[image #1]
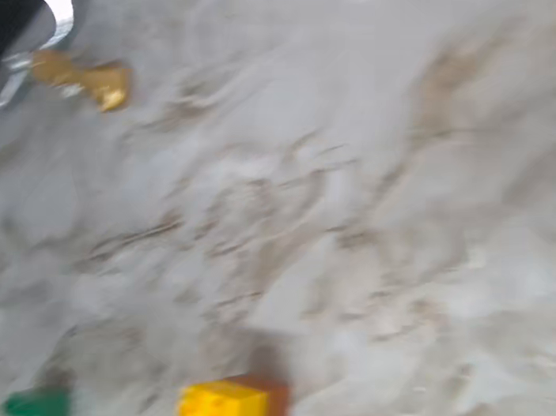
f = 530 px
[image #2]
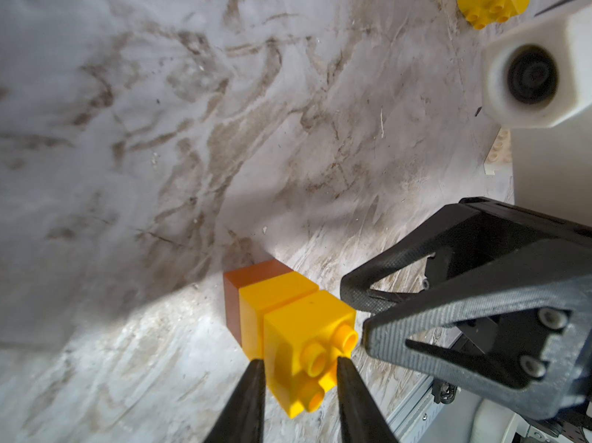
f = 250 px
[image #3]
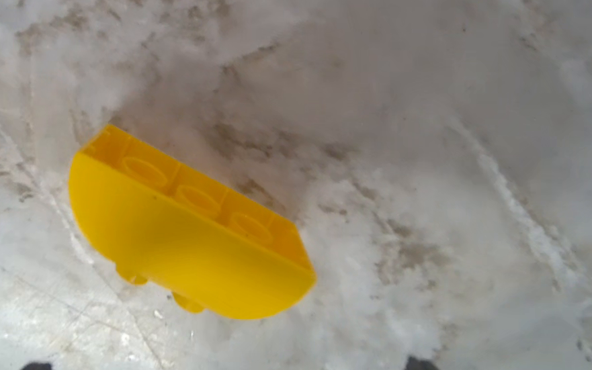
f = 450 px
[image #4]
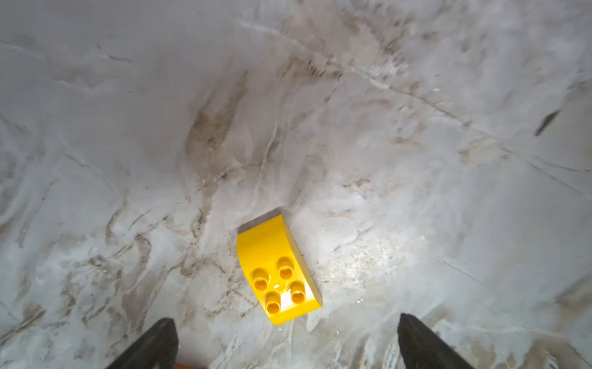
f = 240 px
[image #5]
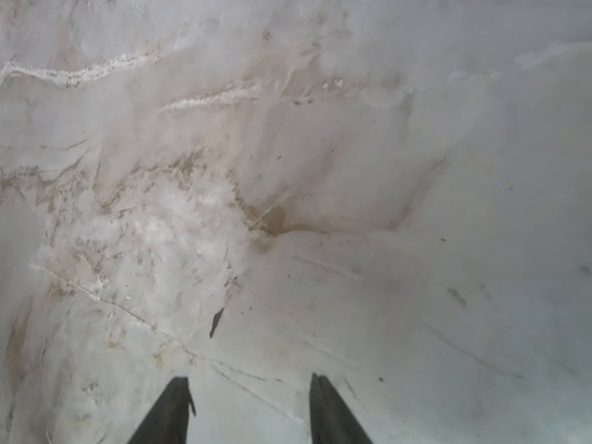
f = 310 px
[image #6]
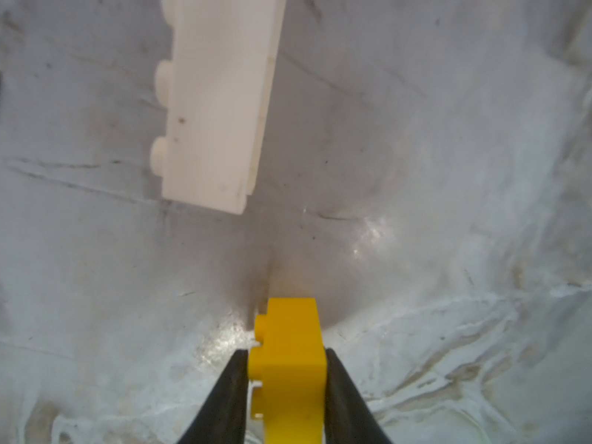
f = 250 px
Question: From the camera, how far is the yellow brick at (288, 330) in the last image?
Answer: It's about 3 in away.

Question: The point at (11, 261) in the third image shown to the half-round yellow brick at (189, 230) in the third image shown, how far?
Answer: I get 3 in.

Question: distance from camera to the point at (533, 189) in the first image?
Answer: The depth is 8 in.

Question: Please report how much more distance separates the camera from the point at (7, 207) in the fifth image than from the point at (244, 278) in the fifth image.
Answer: It's 3 in farther away.

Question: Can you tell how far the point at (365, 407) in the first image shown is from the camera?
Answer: Around 10 in.

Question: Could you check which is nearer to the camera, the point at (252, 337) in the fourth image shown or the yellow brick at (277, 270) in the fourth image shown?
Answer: Going with the yellow brick at (277, 270) in the fourth image shown.

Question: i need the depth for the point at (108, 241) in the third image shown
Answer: Looks like 4 in.

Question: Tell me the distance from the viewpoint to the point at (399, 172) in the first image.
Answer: Its depth is about 10 in.

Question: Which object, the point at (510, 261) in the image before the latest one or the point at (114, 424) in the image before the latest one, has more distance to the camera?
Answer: The point at (114, 424) in the image before the latest one is the more distant one.

